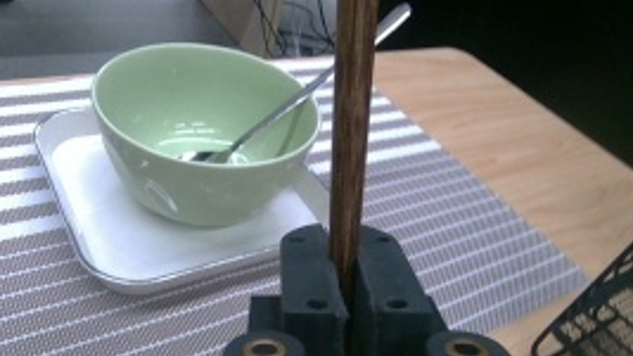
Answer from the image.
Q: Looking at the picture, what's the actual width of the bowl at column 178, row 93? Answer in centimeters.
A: 11.2
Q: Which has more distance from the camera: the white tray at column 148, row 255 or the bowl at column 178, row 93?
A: bowl
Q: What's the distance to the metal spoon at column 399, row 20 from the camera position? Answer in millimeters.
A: 296
